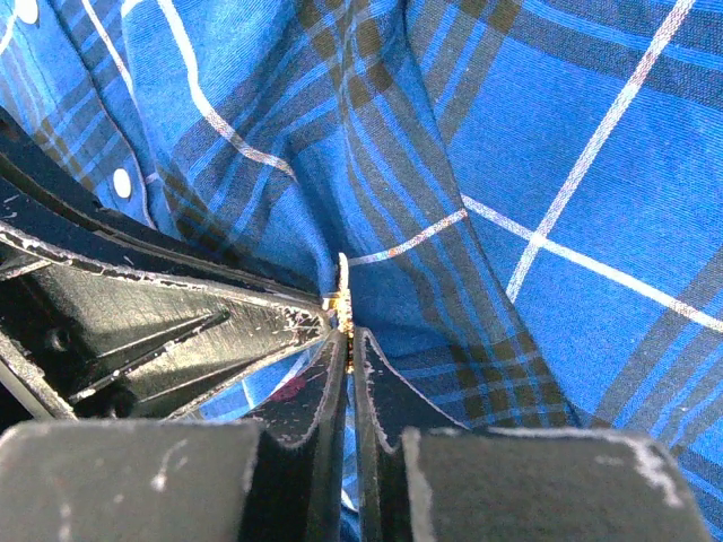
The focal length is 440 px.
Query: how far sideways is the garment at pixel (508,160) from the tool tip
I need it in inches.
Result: right: 1.8 in
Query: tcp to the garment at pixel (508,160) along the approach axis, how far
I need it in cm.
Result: 2.5 cm
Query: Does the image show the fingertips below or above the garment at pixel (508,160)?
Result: below
